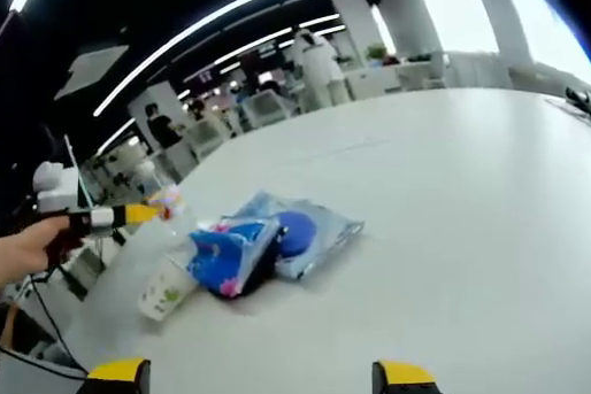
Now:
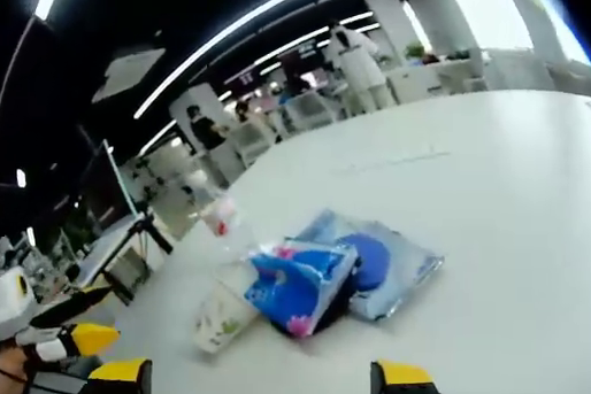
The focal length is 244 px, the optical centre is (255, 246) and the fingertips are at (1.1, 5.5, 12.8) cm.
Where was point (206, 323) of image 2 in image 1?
[151, 292]
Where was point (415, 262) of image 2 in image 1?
[336, 229]
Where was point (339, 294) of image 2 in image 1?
[264, 257]
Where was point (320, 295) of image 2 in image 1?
[243, 256]
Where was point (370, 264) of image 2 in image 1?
[296, 234]
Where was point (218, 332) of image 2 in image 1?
[162, 299]
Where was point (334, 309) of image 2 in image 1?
[260, 271]
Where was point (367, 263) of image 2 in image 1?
[292, 233]
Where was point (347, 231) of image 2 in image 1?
[279, 209]
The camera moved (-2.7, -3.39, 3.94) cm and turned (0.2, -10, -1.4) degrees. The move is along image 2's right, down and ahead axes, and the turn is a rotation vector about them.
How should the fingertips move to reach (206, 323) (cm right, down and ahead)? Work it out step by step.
In image 1: (151, 292)
Lens distortion: small
With the camera's turn undone = (151, 292) rotated by (-0.2, 10, 1.4) degrees = (197, 288)
Disparity in y = 288 - 323 = -35 px
Pixels from centre = 288 - 246 = 42 px
Depth = (focal length * move down - pixels from centre * move ahead) / disparity = (244 * (-3.39) - 42 * 3.94) / (-35) = (-827.16 - 165.48) / (-35) = -992.64 / (-35) = 28.4 cm
Right of the camera ~ -6.0 cm
Down from the camera ~ 9.3 cm
Offset = (right, down, depth) - fingertips = (-6.0, 9.3, 28.4) - (1.1, 5.5, 12.8) = (-7.1, 3.8, 15.6) cm
Between the fingers? no
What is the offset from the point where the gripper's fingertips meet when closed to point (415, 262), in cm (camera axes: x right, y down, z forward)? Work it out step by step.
In image 1: (336, 229)
Lens distortion: too large to triangulate
Depth by eye ~ 23.0 cm
Right of the camera ~ 17.9 cm
Down from the camera ~ 1.7 cm
Offset = (right, down, depth) - fingertips = (17.9, 1.7, 23.0) - (1.1, 5.5, 12.8) = (16.8, -3.8, 10.2) cm
Between the fingers? no
